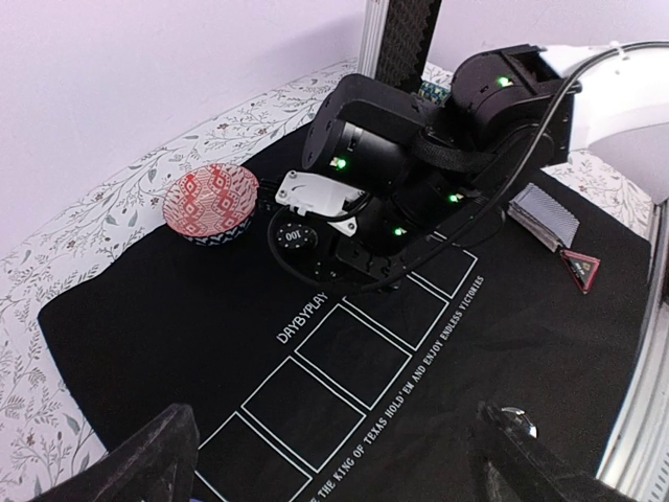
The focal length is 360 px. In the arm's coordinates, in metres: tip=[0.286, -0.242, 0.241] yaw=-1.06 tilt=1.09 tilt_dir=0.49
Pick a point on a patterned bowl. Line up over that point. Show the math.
Patterned bowl: pixel (210, 203)
Going straight down, the gripper lands at: (325, 461)
Error right in the image ≈ -0.151 m
Error up in the image ≈ 0.293 m
Image right, in the arm's axes = (cos(yaw), sin(yaw)) = (cos(-1.06), sin(-1.06)) = (0.489, -0.872)
Image up, in the arm's axes = (-sin(yaw), cos(yaw)) = (0.872, 0.489)
Move = error right · image right + error up · image up = -0.151 · (0.489, -0.872) + 0.293 · (0.872, 0.489) = (0.182, 0.275) m
Goal = tip + move = (0.286, -0.242) + (0.182, 0.275) = (0.468, 0.033) m
Length of the move = √(0.182² + 0.275²) = 0.330 m
Lined up to begin with (within 0.02 m)? 0.330 ≥ 0.02, so no
